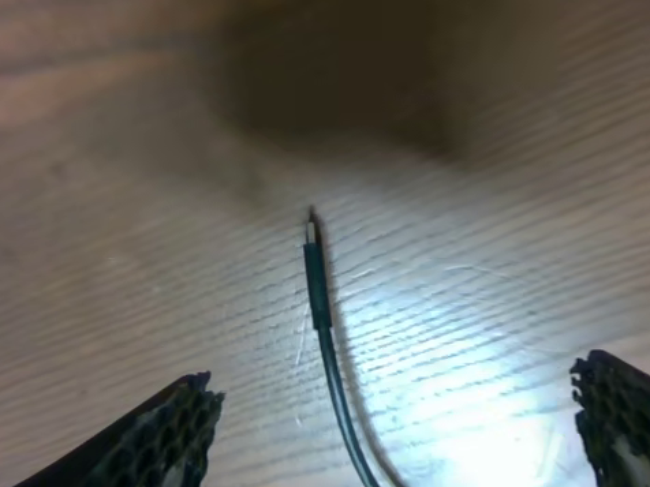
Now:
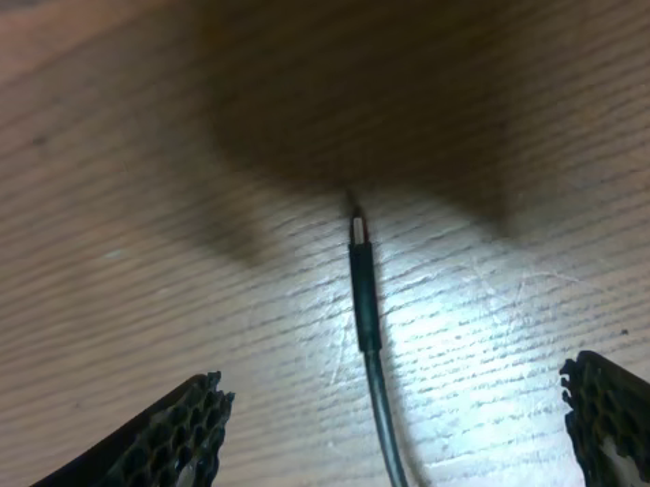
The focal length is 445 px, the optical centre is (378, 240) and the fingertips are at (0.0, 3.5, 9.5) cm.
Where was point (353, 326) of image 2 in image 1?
[312, 314]
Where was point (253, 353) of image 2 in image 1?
[230, 341]
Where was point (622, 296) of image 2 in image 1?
[526, 283]
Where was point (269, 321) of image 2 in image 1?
[243, 312]
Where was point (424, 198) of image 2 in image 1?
[362, 208]
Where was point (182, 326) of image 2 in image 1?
[172, 319]
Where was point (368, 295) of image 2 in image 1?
[321, 286]
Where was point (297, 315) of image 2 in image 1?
[265, 307]
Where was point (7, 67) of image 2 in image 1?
[31, 111]
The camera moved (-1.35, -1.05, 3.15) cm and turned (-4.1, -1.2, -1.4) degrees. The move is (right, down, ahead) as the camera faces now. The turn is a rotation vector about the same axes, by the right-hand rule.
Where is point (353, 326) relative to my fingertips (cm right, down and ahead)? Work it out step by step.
Match in image 1: (312, 314)
Lens distortion: small
Corrected for the turn = (312, 314) rotated by (4.1, 1.2, 1.4) degrees = (321, 280)
Shift in y = 280 - 326 = -46 px
Pixels from centre = 280 - 240 = 40 px
Depth = (focal length × move down - pixels from centre × move ahead) / shift = (445 × (-1.05) - 40 × 3.15) / (-46) = (-467.25 - 126) / (-46) = -593.25 / (-46) = 12.9 cm
Right of the camera = (x - centre x) × depth / focal length = (353 - 378) × 12.9 / 445 = -0.7 cm
Down from the camera = (y - centre y) × depth / focal length = (326 - 240) × 12.9 / 445 = 2.5 cm
From the fingertips = (right, down, depth) - fingertips = (-0.7, 2.5, 12.9) - (0.0, 3.5, 9.5) = (-0.7, -1.0, 3.4) cm
Between the fingers? no
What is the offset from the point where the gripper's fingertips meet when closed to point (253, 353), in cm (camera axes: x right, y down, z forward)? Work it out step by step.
Match in image 1: (230, 341)
Lens distortion: small
Corrected for the turn = (230, 341) rotated by (4.1, 1.2, 1.4) degrees = (240, 304)
Shift in y = 304 - 353 = -49 px
Pixels from centre = 304 - 240 = 64 px
Depth = (focal length × move down - pixels from centre × move ahead) / shift = (445 × (-1.05) - 64 × 3.15) / (-49) = (-467.25 - 201.6) / (-49) = -668.85 / (-49) = 13.7 cm
Right of the camera = (x - centre x) × depth / focal length = (253 - 378) × 13.7 / 445 = -3.8 cm
Down from the camera = (y - centre y) × depth / focal length = (353 - 240) × 13.7 / 445 = 3.5 cm
From the fingertips = (right, down, depth) - fingertips = (-3.8, 3.5, 13.7) - (0.0, 3.5, 9.5) = (-3.8, 0.0, 4.2) cm
Between the fingers? no
